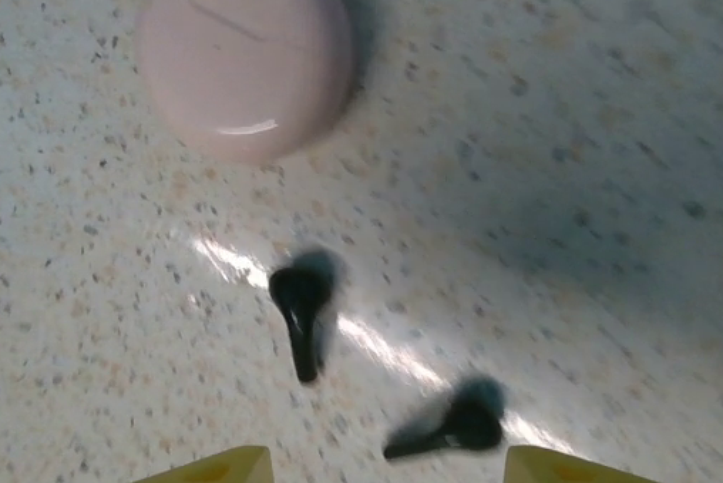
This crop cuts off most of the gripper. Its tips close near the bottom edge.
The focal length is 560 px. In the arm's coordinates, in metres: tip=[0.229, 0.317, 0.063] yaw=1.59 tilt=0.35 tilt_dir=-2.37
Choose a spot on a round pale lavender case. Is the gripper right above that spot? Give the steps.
Round pale lavender case: at (242, 22)
Spot straight below the gripper: (434, 362)
Gap right in the image ≈ -0.037 m
Gap up in the image ≈ 0.078 m
Image right, in the arm's axes = (cos(yaw), sin(yaw)) = (cos(1.59), sin(1.59)) = (-0.019, 1.000)
Image up, in the arm's axes = (-sin(yaw), cos(yaw)) = (-1.000, -0.019)
Move = gap right × image right + gap up × image up = -0.037 × (-0.019, 1.000) + 0.078 × (-1.000, -0.019) = (-0.077, -0.038) m
New position = tip + move = (0.229, 0.317) + (-0.077, -0.038) = (0.152, 0.279) m
Distance to move = √((-0.077)² + (-0.038)²) = 0.086 m
Lined up (within 0.02 m)? 0.086 ≥ 0.02, so no
